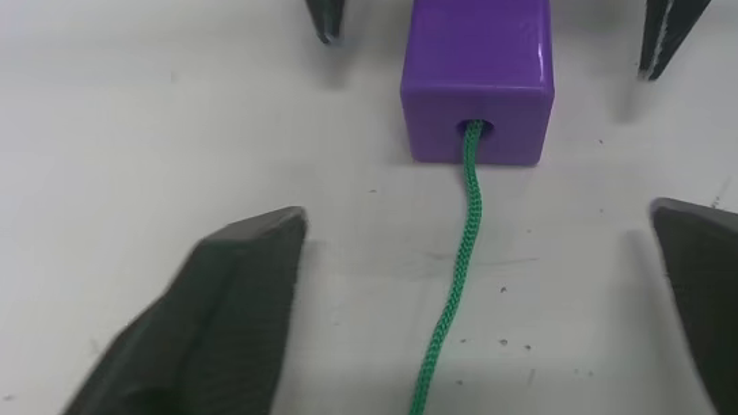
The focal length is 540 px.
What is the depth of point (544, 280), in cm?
10.5
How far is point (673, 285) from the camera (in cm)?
9.0
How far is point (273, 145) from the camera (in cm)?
12.5
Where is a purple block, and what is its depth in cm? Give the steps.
Location: (478, 61)
Edge pixels: (403, 73), (552, 73)
Apparent size = 552 - 403 = 149 px
Physical size ≈ 2.6 cm
Distance from the camera = focal length * physical size / apparent size = 540 * 2.6 / 149 = 9.4 cm
